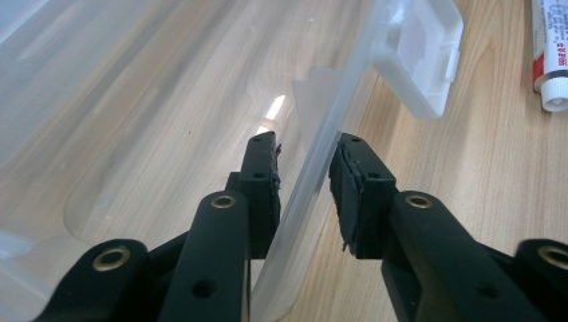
From where this photo was taken, how far away is the tube @ (552,51)? Answer: 18.4 centimeters
The latch @ (422,57) is how far from the camera? Answer: 12.6 centimeters
Camera-to-point at (382,105) range? Answer: 20.4 centimeters
If you stretched a string from the latch @ (422,57) straight to the tube @ (552,51), how long would it be? Answer: 12.7 centimeters
Give the depth of the point at (32,51) relative to the camera. Answer: 28.6 centimeters
distance from camera to the point at (110,150)? Answer: 21.9 centimeters
the depth at the point at (552,220)? Answer: 15.6 centimeters
What is the distance between the camera and the point at (18,18)? Answer: 31.1 centimeters
